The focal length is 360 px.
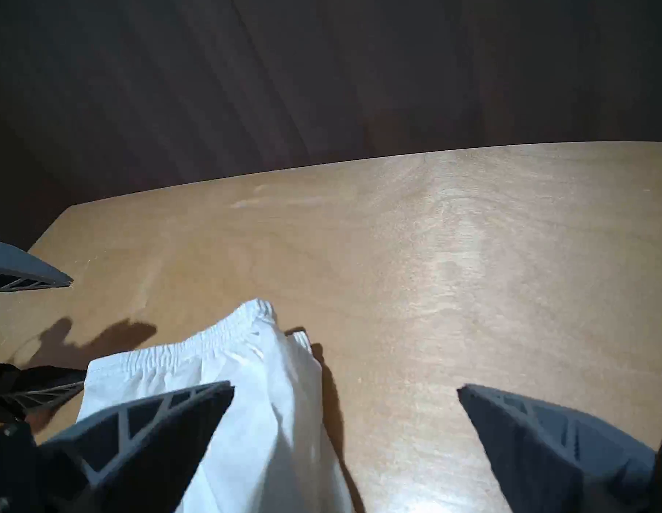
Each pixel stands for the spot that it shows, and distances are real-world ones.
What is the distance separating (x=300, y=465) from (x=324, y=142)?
3.129 ft

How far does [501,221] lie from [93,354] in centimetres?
29.5

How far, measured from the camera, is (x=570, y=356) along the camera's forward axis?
0.406 feet

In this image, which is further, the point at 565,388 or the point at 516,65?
the point at 516,65

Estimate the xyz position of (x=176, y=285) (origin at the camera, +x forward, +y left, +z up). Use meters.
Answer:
(0.267, 0.117, -0.021)

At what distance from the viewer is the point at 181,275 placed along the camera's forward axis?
0.274 metres

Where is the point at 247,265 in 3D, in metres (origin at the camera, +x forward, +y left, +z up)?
(0.247, 0.058, -0.006)

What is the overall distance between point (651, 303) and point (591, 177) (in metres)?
0.085

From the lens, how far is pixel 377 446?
5.15 inches

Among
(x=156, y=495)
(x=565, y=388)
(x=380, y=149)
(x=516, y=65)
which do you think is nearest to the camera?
(x=156, y=495)

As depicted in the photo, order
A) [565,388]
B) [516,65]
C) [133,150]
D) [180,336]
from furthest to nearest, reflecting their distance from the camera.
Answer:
1. [133,150]
2. [516,65]
3. [180,336]
4. [565,388]

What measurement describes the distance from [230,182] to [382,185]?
0.173m

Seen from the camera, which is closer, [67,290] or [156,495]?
[156,495]

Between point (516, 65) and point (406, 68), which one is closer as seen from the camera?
point (516, 65)

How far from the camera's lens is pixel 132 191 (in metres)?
1.577

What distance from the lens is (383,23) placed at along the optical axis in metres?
0.699

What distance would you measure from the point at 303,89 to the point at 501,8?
0.480 meters

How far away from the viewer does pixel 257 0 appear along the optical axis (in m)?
0.752

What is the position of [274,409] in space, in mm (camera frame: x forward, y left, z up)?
(124, 21, -55)

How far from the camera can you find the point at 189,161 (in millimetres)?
1269

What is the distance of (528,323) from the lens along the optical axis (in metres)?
0.140

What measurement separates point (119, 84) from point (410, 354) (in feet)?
4.380

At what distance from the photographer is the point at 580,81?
2.028 ft
